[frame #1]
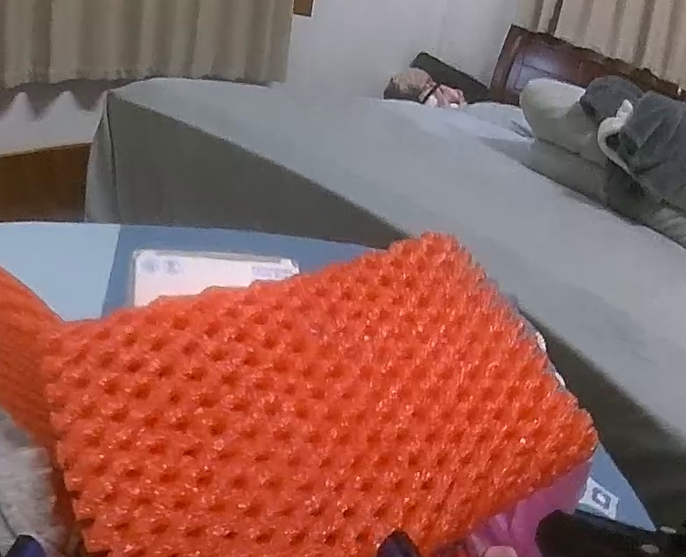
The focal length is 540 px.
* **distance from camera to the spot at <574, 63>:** 239.8 centimetres
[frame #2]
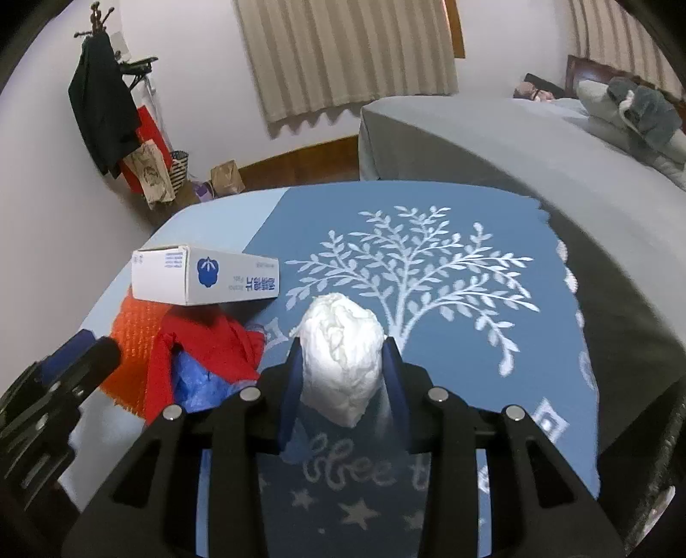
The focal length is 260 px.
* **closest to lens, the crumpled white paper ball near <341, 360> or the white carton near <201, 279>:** the crumpled white paper ball
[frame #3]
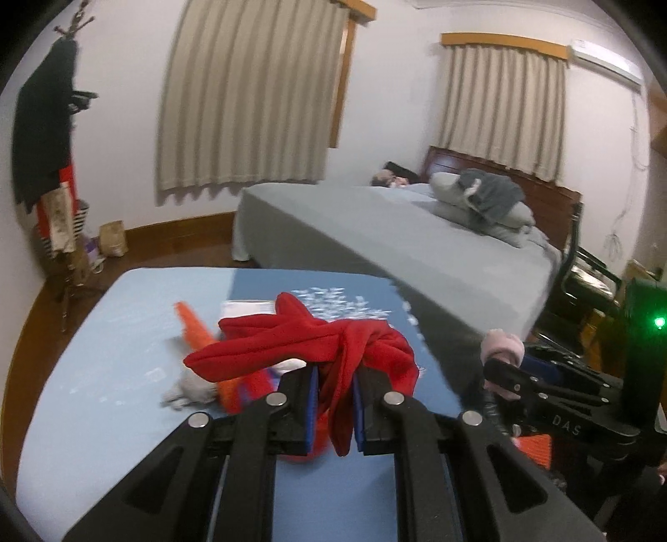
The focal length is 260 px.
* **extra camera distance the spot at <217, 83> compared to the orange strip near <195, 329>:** 109.1 centimetres
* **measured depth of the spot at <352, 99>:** 216.5 centimetres
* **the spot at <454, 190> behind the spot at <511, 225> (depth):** 20.1 centimetres
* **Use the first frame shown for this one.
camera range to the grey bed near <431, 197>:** 88.7 centimetres
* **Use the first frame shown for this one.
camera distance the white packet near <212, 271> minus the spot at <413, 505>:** 4.7 centimetres
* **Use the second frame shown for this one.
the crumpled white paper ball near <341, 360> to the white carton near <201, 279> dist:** 8.2 centimetres
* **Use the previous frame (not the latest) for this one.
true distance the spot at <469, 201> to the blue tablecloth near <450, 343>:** 18.3 centimetres
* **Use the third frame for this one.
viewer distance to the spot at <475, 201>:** 129.3 centimetres
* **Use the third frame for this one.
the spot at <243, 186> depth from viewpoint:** 198.7 centimetres
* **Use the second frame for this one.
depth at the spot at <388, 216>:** 26.1 centimetres
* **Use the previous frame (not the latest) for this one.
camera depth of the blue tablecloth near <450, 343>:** 15.1 centimetres
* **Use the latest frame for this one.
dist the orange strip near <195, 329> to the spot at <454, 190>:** 167.5 centimetres
